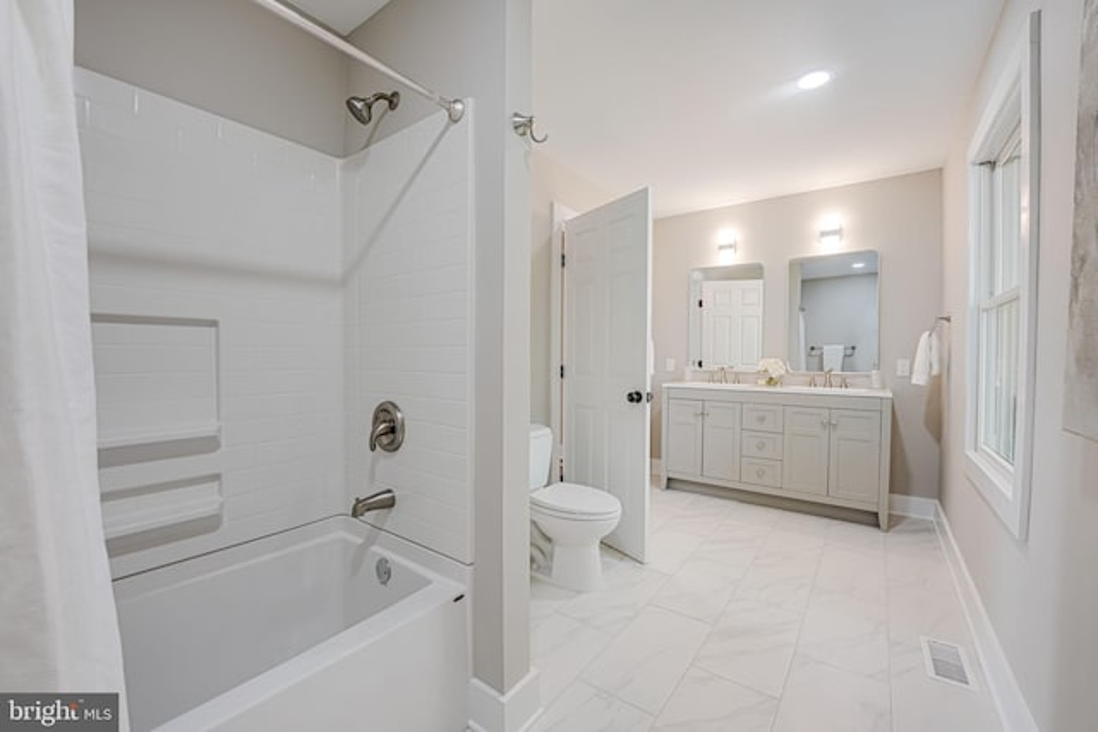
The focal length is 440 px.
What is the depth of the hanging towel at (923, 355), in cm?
277.9
